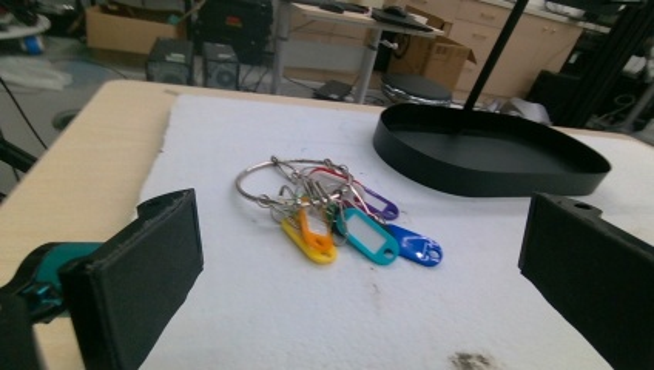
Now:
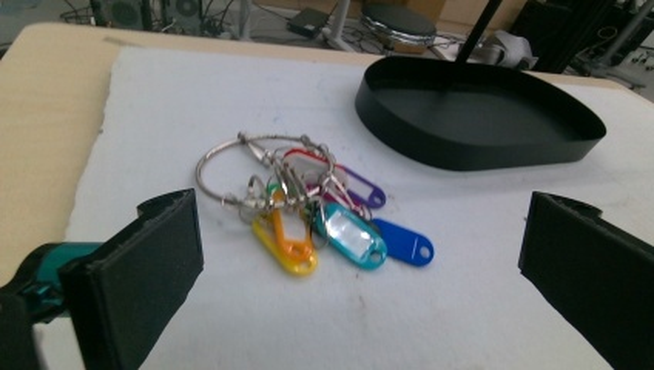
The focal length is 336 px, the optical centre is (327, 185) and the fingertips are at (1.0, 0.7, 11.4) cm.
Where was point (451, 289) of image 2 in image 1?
[458, 286]
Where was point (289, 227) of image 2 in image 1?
[313, 225]
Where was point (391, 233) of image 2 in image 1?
[402, 236]
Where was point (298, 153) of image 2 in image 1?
[322, 171]
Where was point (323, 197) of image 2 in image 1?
[343, 202]
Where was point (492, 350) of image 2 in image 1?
[498, 338]
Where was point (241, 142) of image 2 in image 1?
[273, 164]
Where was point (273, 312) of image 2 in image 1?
[297, 289]
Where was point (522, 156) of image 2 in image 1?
[528, 185]
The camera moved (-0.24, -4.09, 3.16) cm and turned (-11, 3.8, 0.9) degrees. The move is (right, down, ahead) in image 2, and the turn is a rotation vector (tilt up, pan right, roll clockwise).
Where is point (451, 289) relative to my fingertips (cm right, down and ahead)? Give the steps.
In image 1: (458, 286)
Lens distortion: small
With the camera's turn undone = (458, 286) rotated by (11, -3.8, -0.9) degrees = (430, 215)
Disparity in y = 215 - 289 = -74 px
Pixels from centre = 215 - 185 = 30 px
Depth = (focal length · move down - pixels from centre · move ahead) / disparity = (336 · (-4.09) - 30 · 3.16) / (-74) = (-1374.24 - 94.8) / (-74) = -1469.04 / (-74) = 19.9 cm
Right of the camera = (x - centre x) · depth / focal length = (451 - 327) · 19.9 / 336 = 7.3 cm
Down from the camera = (y - centre y) · depth / focal length = (289 - 185) · 19.9 / 336 = 6.2 cm
From the fingertips = (right, down, depth) - fingertips = (7.3, 6.2, 19.9) - (1.0, 0.7, 11.4) = (6.3, 5.5, 8.5) cm
Between the fingers? no
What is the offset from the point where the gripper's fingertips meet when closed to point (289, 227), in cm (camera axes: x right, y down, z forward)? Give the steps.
In image 1: (313, 225)
Lens distortion: small
With the camera's turn undone = (313, 225) rotated by (11, -3.8, -0.9) degrees = (291, 161)
Disparity in y = 161 - 227 = -66 px
Pixels from centre = 161 - 185 = -24 px
Depth = (focal length · move down - pixels from centre · move ahead) / disparity = (336 · (-4.09) - (-24) · 3.16) / (-66) = (-1374.24 - (-75.84)) / (-66) = -1298.4 / (-66) = 19.7 cm
Right of the camera = (x - centre x) · depth / focal length = (289 - 327) · 19.7 / 336 = -2.2 cm
Down from the camera = (y - centre y) · depth / focal length = (227 - 185) · 19.7 / 336 = 2.5 cm
From the fingertips = (right, down, depth) - fingertips = (-2.2, 2.5, 19.7) - (1.0, 0.7, 11.4) = (-3.2, 1.8, 8.3) cm
Between the fingers? no
